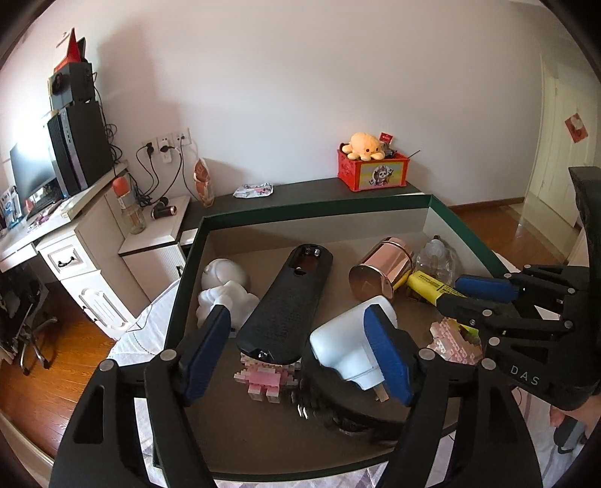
Operator: What's the distance from my viewpoint to the point at 455,261?
Robot: About 21.7 cm.
Operator: What's the distance from my viewpoint to the white plug adapter at pixel 346,345?
Robot: About 12.7 cm.
Operator: What's the distance from my viewpoint to the long black remote at pixel 286,300?
Robot: About 17.1 cm.
Operator: What's the distance from my viewpoint to the plush octopus at pixel 364,145?
Robot: About 95.7 cm.
Operator: What's the distance from my viewpoint to the white figurine at pixel 225,289?
Robot: About 16.1 cm.
